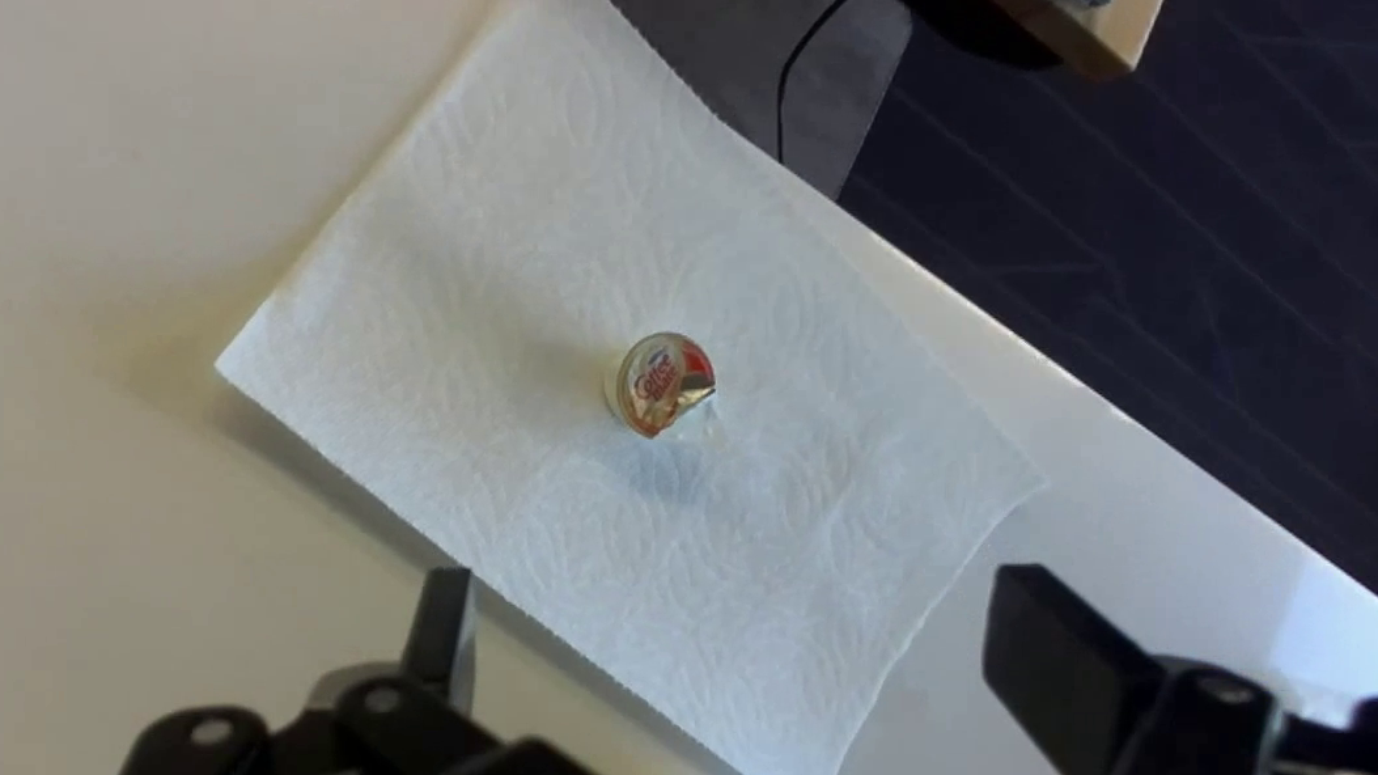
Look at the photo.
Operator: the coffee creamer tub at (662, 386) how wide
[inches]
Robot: about 1.4 in
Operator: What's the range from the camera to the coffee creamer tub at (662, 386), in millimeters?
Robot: about 316 mm
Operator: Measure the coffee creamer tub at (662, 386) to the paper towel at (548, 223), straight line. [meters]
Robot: about 0.068 m
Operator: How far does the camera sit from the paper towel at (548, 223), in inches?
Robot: about 12.8 in
